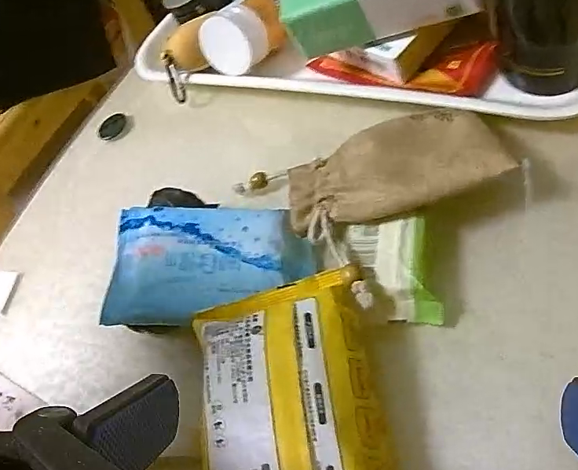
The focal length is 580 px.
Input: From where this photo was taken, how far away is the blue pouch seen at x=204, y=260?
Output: 13.3 inches from the camera.
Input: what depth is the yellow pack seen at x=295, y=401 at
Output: Looks like 10.2 inches.
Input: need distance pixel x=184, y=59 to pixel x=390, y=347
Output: They're about 11.7 inches apart.
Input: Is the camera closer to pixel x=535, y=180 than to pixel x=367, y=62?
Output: Yes
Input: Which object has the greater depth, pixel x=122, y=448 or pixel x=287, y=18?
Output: That would be pixel x=287, y=18.
